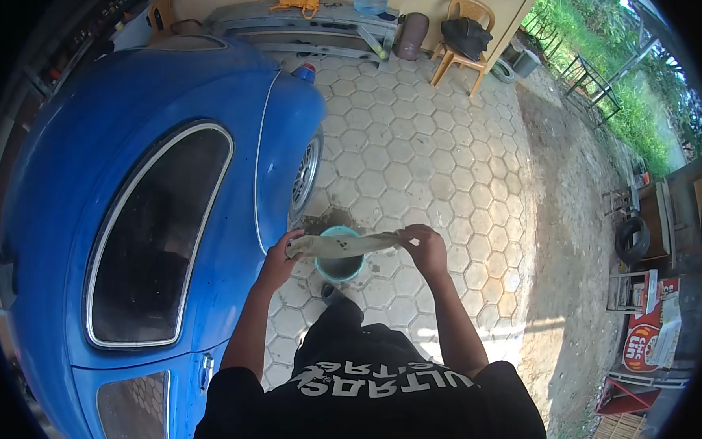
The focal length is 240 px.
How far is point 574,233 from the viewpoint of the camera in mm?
1705

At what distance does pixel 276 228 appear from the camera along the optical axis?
3.273 ft

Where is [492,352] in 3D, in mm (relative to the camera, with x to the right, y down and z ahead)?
(1074, 1009, 1400)

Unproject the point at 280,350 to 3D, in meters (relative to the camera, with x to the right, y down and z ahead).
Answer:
(-0.448, 0.835, 1.333)

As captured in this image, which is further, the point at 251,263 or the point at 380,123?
the point at 380,123

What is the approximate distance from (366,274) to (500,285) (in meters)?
1.05

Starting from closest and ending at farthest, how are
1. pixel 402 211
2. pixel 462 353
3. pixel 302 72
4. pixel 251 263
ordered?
pixel 462 353, pixel 251 263, pixel 302 72, pixel 402 211

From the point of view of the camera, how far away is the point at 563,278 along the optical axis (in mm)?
1620

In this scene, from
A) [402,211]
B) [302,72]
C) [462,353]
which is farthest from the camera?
[402,211]

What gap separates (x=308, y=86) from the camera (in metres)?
1.08

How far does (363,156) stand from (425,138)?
52.4cm

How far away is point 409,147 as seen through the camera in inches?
67.27

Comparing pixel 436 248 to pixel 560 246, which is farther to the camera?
pixel 560 246

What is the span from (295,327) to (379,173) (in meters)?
1.18

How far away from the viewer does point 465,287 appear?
153.8 centimetres

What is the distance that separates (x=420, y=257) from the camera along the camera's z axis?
0.51 m

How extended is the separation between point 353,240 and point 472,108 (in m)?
2.00

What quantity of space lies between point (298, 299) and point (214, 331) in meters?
0.79

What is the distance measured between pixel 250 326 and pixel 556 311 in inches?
99.01

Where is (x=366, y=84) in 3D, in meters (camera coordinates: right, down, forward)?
(0.128, -1.128, 1.798)

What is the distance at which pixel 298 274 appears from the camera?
4.804 ft

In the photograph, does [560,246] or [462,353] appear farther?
[560,246]

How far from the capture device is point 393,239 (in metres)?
0.57
